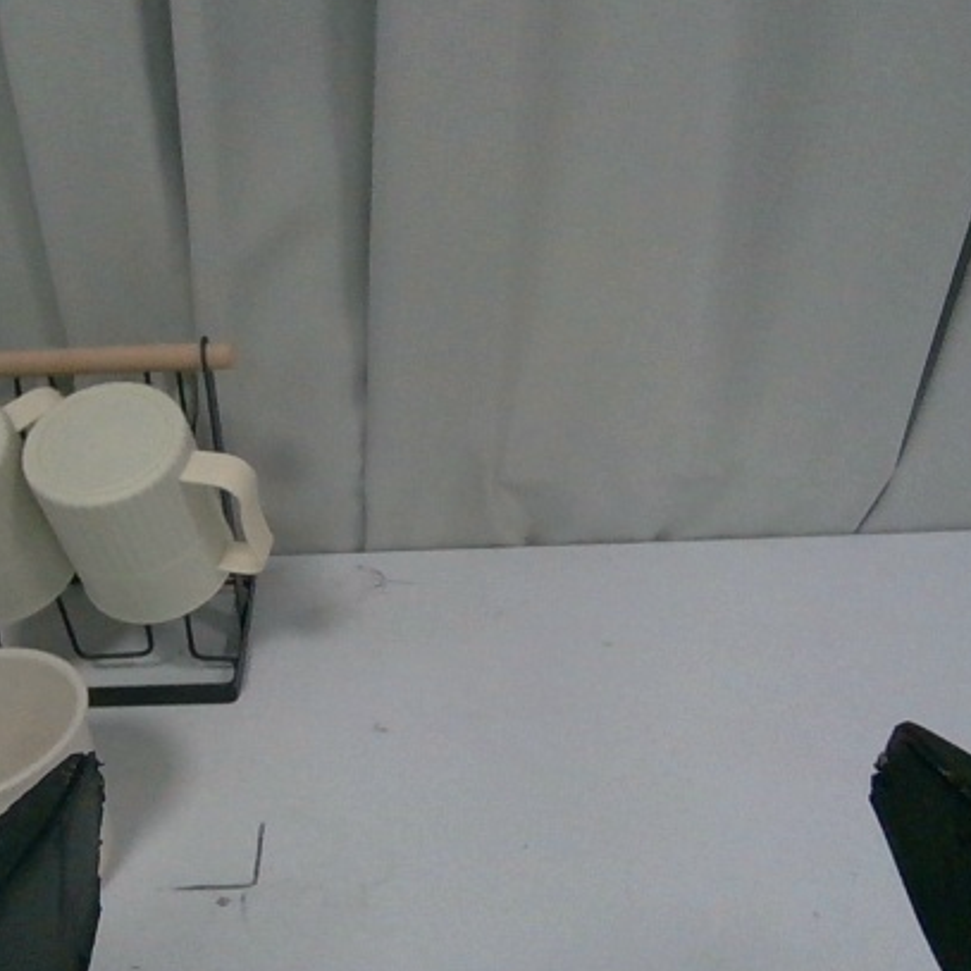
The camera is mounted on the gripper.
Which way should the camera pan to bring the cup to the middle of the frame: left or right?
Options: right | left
left
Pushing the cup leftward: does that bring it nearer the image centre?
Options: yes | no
no
